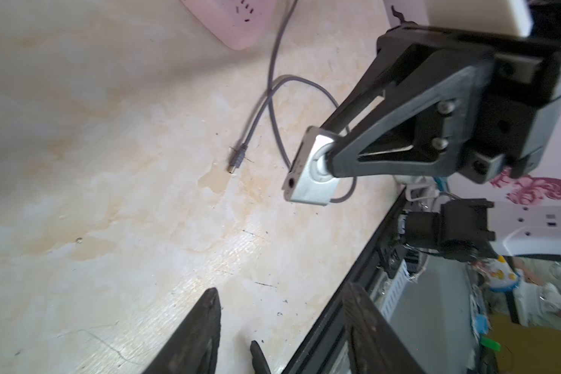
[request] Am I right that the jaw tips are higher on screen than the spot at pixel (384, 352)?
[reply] yes
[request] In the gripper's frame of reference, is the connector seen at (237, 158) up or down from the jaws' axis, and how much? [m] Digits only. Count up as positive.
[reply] -0.031
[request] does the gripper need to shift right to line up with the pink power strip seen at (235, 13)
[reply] no
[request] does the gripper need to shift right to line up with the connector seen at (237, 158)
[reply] no
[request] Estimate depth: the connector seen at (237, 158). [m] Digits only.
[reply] 0.265
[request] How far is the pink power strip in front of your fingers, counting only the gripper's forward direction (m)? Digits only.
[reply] 0.235
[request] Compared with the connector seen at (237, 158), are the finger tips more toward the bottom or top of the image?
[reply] bottom
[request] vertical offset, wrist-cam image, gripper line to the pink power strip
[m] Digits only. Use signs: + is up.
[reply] 0.095
